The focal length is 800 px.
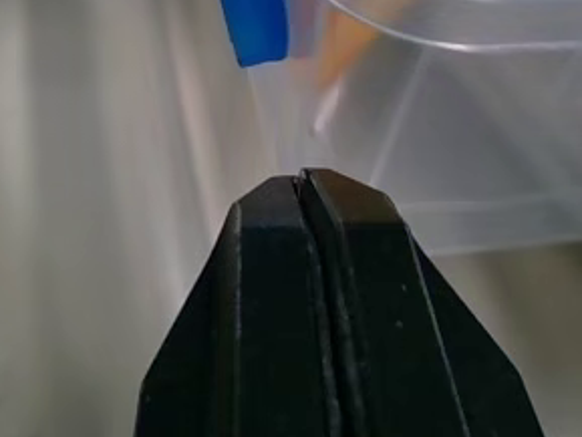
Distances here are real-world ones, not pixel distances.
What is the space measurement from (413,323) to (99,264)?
4.41 inches

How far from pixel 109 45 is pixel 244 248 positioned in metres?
0.149

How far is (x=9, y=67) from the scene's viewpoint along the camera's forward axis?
0.643ft

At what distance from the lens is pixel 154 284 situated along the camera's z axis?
0.166 meters

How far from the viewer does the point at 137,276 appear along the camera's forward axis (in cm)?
16.7

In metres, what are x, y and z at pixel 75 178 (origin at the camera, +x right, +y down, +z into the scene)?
(-0.049, -0.009, 0.180)

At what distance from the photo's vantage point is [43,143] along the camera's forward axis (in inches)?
7.25

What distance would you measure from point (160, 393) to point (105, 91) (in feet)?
0.472

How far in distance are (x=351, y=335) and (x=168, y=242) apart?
0.373ft

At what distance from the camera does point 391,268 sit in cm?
7.1

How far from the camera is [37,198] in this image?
175 mm

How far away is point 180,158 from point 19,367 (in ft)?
0.205

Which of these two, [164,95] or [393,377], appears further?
[164,95]

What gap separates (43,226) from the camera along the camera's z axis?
0.559ft

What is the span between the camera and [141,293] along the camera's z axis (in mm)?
165

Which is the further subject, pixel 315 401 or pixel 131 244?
pixel 131 244

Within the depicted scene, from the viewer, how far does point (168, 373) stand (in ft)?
0.220

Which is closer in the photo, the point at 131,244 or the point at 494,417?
the point at 494,417

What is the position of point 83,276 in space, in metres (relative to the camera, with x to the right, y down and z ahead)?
(-0.043, 0.012, 0.165)

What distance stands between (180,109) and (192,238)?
0.038m

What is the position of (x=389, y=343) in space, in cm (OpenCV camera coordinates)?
(0.8, 1.0, 6.5)
